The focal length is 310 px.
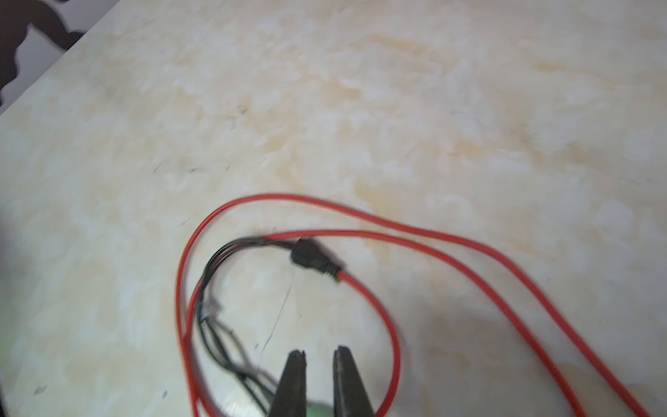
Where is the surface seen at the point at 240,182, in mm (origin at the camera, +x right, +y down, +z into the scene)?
(-67, -18, 215)

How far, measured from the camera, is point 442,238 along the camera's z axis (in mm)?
168

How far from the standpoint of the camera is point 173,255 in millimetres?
206

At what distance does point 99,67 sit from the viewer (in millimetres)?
317

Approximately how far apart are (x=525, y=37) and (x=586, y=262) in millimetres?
138

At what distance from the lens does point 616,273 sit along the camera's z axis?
146mm

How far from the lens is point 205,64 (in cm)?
27.3

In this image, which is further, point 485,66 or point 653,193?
point 485,66

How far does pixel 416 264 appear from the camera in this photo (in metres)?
0.17

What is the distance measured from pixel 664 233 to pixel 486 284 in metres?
0.08

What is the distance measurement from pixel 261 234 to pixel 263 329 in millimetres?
53

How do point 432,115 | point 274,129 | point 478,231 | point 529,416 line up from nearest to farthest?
point 529,416, point 478,231, point 432,115, point 274,129

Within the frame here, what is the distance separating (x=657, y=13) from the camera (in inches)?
7.33

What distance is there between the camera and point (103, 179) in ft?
0.82

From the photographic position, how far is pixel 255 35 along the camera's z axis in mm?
271

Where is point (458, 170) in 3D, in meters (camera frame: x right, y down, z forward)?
(0.071, -0.021, 0.180)

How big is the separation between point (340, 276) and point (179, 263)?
107mm

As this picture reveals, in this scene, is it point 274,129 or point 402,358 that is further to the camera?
point 274,129

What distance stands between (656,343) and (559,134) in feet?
0.32

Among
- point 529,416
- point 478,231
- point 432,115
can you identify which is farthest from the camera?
point 432,115

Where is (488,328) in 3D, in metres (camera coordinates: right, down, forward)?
(0.072, 0.051, 0.150)

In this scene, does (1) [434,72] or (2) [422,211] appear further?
(1) [434,72]

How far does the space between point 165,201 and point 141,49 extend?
0.19 meters
